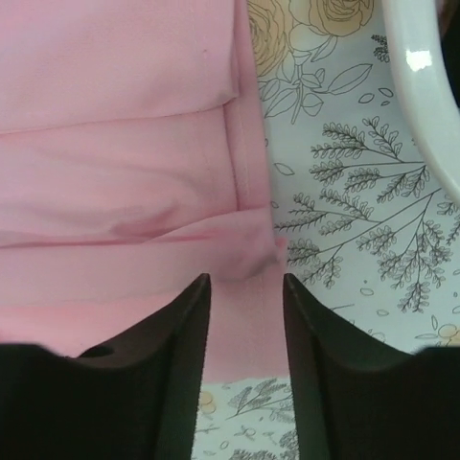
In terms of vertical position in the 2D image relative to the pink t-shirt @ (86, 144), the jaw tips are further down.
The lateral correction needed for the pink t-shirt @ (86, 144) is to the left.
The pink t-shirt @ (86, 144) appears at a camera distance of 17.5 cm.
